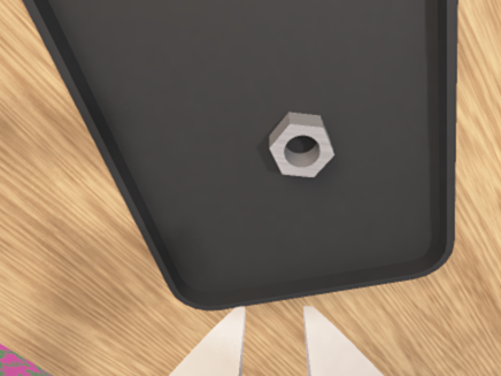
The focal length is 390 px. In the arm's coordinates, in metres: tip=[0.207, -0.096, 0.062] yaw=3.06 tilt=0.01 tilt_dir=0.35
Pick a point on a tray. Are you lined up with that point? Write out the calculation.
Tray: pixel (226, 77)
Spot straight below the gripper: (273, 143)
Error right in the picture ~ -0.026 m
Error up in the picture ~ 0.032 m
Picture right, in the arm's axes = (cos(yaw), sin(yaw)) = (cos(3.06), sin(3.06)) = (-0.997, 0.082)
Picture up, in the arm's axes = (-sin(yaw), cos(yaw)) = (-0.082, -0.997)
Move = error right * picture right + error up * picture up = -0.026 * (-0.997, 0.082) + 0.032 * (-0.082, -0.997) = (0.023, -0.034) m
New position = tip + move = (0.207, -0.096) + (0.023, -0.034) = (0.230, -0.130) m
Length of the move = sqrt(0.023**2 + (-0.034)**2) = 0.041 m
Lined up (within 0.02 m)? 0.041 >= 0.02, so no
